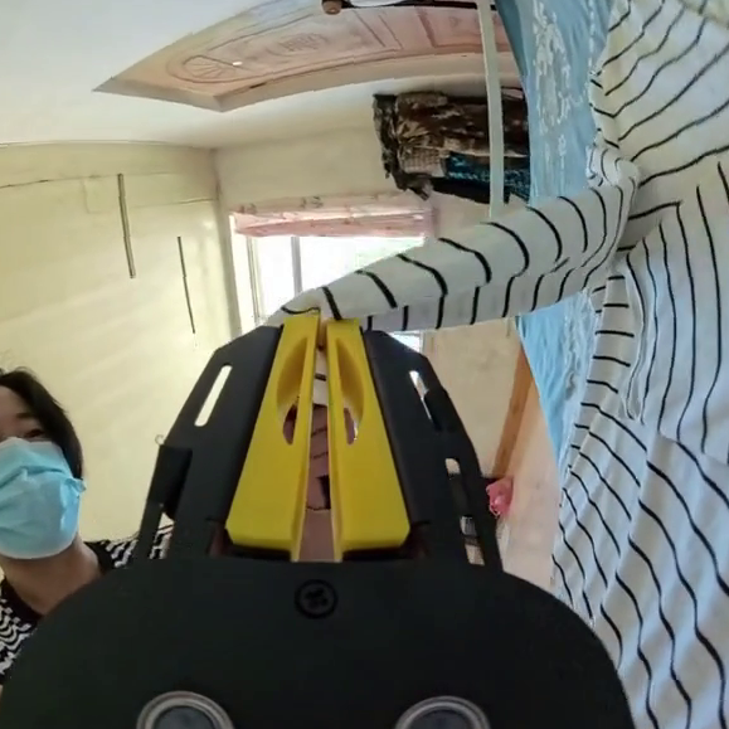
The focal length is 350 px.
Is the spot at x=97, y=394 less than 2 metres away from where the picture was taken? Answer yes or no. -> no
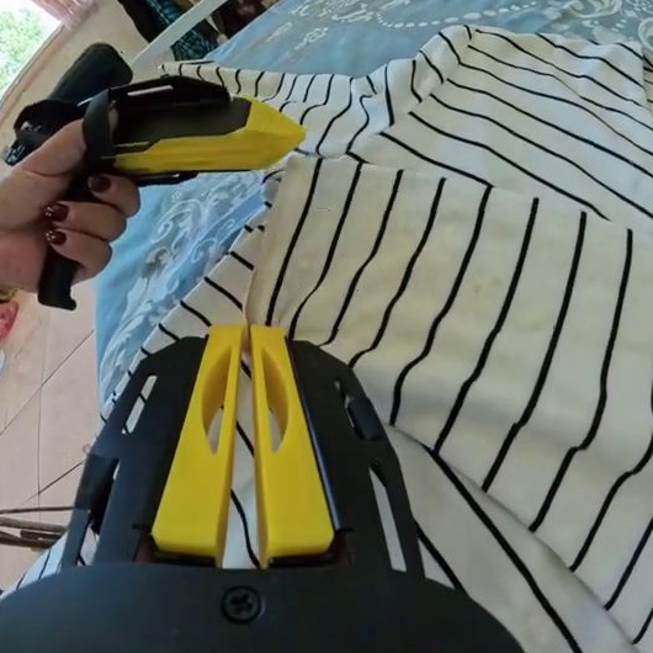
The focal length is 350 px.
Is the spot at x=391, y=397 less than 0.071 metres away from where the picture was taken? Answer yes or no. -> no
